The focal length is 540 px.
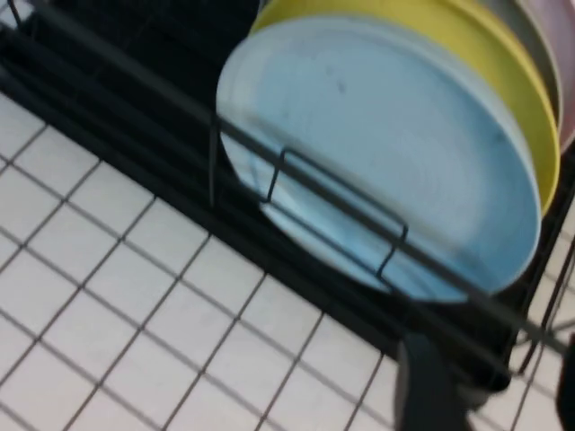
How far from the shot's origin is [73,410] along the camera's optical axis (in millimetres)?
352

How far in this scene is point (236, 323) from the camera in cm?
38.6

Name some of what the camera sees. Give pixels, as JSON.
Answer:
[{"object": "light blue plate", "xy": [377, 153]}]

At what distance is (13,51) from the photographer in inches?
17.16

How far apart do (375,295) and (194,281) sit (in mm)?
131

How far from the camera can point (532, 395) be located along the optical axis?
40.1cm

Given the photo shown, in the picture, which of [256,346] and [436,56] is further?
[256,346]

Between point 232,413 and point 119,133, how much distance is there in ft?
0.74

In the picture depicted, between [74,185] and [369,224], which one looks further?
[74,185]

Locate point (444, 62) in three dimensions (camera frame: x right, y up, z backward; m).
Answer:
(0.072, 0.070, -0.240)

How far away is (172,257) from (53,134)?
138 mm

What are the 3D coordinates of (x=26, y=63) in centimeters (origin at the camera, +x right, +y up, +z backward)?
(-20.2, 12.6, -43.5)

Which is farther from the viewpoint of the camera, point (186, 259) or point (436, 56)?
point (186, 259)

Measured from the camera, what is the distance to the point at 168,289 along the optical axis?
1.272 ft

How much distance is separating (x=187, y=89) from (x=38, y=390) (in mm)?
245

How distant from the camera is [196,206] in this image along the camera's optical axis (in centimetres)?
40.8

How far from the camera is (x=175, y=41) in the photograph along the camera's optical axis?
452 millimetres

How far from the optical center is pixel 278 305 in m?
0.40
